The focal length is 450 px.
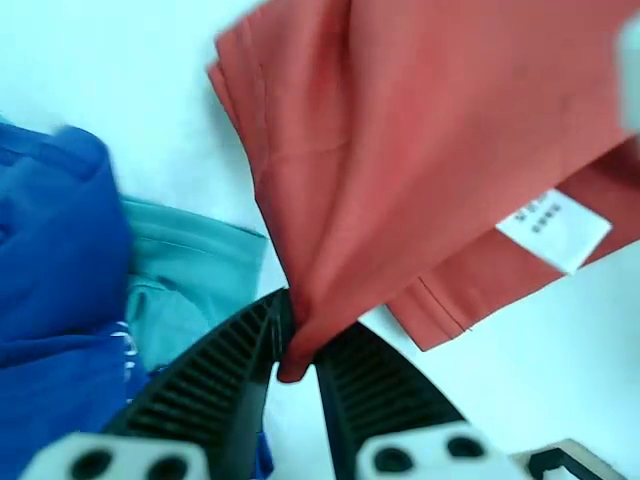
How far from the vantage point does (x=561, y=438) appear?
210mm

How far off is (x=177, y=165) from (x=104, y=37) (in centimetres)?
6.1

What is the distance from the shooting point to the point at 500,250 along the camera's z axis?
0.186m

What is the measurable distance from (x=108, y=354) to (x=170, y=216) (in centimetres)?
6.4

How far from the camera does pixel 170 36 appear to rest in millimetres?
189

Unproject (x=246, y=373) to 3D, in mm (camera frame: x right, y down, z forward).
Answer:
(-16, 29, 97)

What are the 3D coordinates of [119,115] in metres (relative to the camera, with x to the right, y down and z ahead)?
(-0.088, -0.055, 0.199)

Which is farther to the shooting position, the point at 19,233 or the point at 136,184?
the point at 136,184

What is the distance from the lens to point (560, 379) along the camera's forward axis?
0.668 feet

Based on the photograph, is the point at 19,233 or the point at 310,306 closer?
the point at 310,306

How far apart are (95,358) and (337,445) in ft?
0.446

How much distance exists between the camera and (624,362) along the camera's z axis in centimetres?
19.9

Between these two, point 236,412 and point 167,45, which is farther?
point 167,45

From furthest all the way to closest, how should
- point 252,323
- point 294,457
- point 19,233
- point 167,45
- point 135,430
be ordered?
point 294,457, point 167,45, point 19,233, point 252,323, point 135,430

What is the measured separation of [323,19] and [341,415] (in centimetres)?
13.3

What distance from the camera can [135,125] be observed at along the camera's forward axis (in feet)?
0.654

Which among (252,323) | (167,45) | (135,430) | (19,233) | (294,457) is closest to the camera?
(135,430)

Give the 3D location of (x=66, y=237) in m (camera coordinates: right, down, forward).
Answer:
(-0.093, -0.001, 0.166)

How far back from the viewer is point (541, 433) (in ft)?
0.691

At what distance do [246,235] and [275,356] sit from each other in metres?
0.090

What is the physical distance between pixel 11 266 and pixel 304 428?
147 millimetres

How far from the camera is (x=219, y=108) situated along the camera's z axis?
0.193 meters

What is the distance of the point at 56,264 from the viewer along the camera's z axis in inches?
6.53
